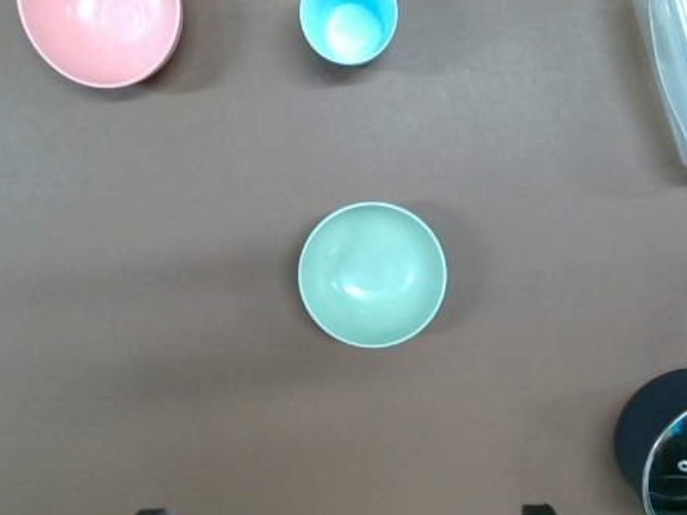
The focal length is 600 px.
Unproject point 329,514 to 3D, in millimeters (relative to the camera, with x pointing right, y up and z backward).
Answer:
(-15, -283, -640)

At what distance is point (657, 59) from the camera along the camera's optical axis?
1.686 ft

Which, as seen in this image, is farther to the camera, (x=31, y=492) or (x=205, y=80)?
(x=31, y=492)

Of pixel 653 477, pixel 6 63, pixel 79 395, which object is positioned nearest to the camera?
pixel 653 477

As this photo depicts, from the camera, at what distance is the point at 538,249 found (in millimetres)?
580

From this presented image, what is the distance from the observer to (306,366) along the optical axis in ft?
2.019

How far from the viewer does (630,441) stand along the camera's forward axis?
564 millimetres

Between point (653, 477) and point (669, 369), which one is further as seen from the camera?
point (669, 369)

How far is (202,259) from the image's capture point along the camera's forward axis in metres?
0.605

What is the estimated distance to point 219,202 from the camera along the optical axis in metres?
0.594

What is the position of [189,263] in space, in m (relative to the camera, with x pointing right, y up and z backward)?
(-0.152, -0.007, -0.606)

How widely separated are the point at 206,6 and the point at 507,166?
1.034ft

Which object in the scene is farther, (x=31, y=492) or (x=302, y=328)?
(x=31, y=492)

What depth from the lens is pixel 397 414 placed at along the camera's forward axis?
0.617 m

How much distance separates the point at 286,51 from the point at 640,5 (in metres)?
0.323

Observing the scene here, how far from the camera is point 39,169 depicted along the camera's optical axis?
60.1cm

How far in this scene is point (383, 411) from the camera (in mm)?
617

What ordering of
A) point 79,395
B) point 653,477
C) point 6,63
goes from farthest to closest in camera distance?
point 79,395 → point 6,63 → point 653,477

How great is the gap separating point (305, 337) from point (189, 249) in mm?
144

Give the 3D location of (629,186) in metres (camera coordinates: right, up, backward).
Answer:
(0.278, 0.069, -0.564)

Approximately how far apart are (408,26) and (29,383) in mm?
526

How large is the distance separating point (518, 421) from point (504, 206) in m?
0.228

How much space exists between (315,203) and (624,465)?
410 millimetres
